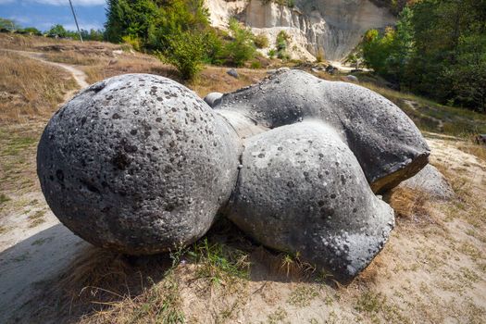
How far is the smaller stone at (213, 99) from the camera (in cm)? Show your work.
Edges: (209, 105), (222, 93)
Physical span: about 29.4 cm
Span in the image = sqrt((222 - 209)^2 + (105 - 93)^2) = 18 px
Focal length: about 270 px
Distance from the camera = focal length * physical span / span in the image = 270 * 29.4 / 18 = 441.0 cm
